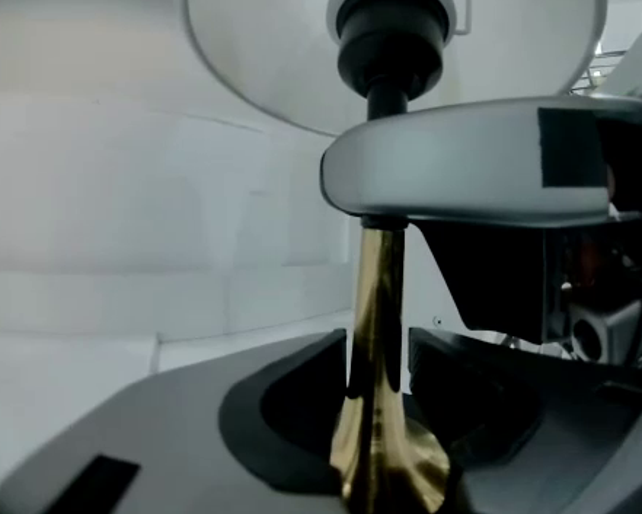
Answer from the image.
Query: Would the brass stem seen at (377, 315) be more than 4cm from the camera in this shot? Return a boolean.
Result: true
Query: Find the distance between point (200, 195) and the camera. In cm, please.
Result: Looks like 27.0cm.
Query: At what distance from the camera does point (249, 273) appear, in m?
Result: Its depth is about 0.316m.
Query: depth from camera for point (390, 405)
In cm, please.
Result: Close to 9.0cm.
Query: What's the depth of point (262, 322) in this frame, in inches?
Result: I'd estimate 13.1in.
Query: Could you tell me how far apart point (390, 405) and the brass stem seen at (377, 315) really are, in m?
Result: That's roughly 0.046m.
